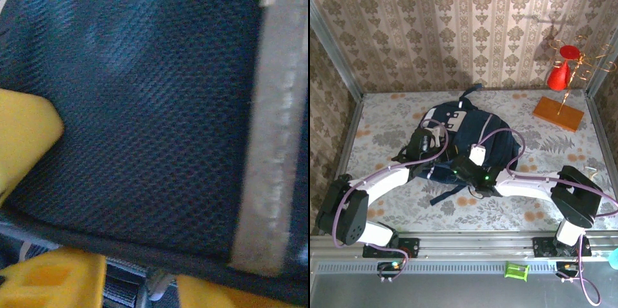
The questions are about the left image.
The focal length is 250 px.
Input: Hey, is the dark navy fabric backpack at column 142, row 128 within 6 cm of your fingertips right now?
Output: yes
